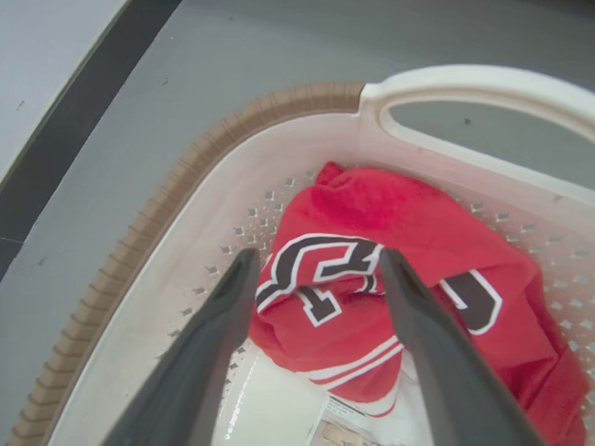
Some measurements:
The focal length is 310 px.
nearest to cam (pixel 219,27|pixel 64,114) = pixel 64,114
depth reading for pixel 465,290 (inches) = 5.0
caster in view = NO
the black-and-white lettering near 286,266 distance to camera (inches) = 5.3
